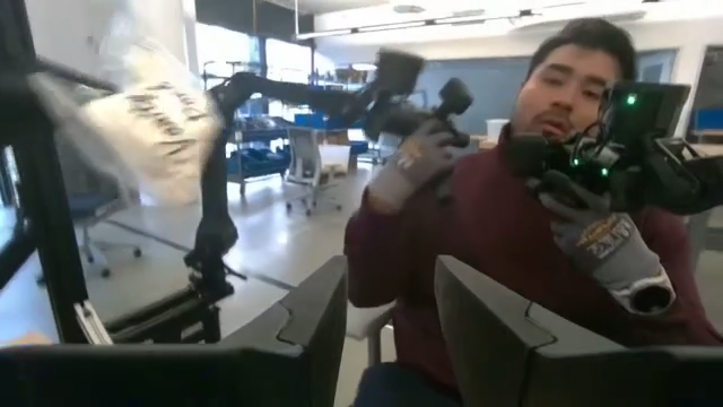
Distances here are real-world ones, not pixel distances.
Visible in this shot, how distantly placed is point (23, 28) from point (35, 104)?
0.279 feet

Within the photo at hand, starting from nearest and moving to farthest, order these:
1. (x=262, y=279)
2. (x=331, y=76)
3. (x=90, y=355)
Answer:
(x=90, y=355)
(x=262, y=279)
(x=331, y=76)

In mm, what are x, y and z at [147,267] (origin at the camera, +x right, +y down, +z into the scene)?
(-1649, 461, 2768)

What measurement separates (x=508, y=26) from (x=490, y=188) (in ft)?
14.29

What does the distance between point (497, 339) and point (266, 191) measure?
5.04 metres

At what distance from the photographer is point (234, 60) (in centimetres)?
467.8

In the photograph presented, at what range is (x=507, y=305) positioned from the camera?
0.07 m

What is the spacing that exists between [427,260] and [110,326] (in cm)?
56.3

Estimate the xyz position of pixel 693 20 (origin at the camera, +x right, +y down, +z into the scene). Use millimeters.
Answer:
(3113, -1757, 3429)

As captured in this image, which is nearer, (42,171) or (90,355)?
(90,355)

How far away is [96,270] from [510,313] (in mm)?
3347

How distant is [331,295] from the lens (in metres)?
0.08

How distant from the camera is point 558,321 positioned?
0.215ft

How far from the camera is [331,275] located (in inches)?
3.47

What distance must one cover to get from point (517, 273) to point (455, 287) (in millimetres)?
526

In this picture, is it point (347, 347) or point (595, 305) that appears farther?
point (347, 347)

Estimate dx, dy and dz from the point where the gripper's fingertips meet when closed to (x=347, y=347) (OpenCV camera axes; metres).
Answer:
(-0.098, 0.738, 1.856)

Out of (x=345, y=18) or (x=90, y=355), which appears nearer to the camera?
(x=90, y=355)

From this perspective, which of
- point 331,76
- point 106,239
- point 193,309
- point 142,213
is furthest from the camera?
point 331,76

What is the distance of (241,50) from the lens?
4722 millimetres

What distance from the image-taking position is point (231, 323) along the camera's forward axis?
2.21 metres

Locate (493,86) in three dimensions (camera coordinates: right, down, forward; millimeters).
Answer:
(1486, -1383, 4186)

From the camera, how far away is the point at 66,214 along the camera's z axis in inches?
19.75

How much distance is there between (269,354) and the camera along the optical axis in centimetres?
4.0

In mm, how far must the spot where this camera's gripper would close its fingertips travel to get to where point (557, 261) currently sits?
508

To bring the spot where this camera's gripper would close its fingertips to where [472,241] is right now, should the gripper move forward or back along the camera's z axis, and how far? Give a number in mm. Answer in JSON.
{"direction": "forward", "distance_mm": 485}

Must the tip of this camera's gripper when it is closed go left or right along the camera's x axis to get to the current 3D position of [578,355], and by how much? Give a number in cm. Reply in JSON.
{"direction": "right", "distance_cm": 1.9}
